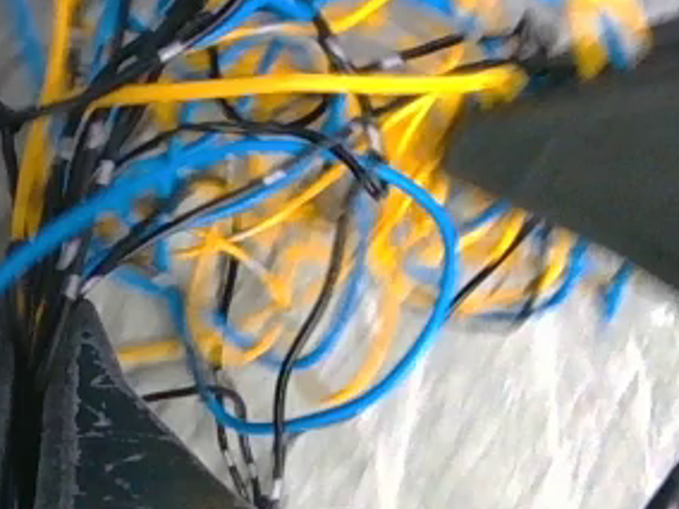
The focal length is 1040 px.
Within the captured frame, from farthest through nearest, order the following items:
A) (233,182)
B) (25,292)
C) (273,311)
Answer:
(273,311)
(233,182)
(25,292)

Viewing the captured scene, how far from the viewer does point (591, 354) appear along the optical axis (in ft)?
0.868

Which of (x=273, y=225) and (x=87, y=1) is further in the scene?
(x=273, y=225)

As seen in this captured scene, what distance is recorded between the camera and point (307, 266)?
0.604ft

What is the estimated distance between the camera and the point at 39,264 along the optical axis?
0.138 meters

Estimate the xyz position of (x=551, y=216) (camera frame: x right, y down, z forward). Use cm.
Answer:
(3.0, -0.6, 16.2)

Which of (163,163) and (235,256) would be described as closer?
(163,163)

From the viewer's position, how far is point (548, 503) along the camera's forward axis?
10.66 inches

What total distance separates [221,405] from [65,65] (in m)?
0.069

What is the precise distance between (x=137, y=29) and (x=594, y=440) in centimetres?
17.6

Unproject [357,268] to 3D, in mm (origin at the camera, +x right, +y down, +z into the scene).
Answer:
(2, 2, 195)

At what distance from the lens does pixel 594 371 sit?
0.268m

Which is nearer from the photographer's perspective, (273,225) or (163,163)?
(163,163)

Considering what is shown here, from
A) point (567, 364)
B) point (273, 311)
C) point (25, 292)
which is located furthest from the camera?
point (567, 364)

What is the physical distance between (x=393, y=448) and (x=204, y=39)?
0.108 m

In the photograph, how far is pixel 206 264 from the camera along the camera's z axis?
0.168 metres

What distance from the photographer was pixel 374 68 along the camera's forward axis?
0.595ft

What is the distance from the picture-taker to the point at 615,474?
0.289 m

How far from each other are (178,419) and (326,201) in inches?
1.76

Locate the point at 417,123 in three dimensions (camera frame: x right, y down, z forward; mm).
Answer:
(11, -19, 158)

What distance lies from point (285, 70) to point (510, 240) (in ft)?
0.257

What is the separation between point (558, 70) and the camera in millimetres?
155
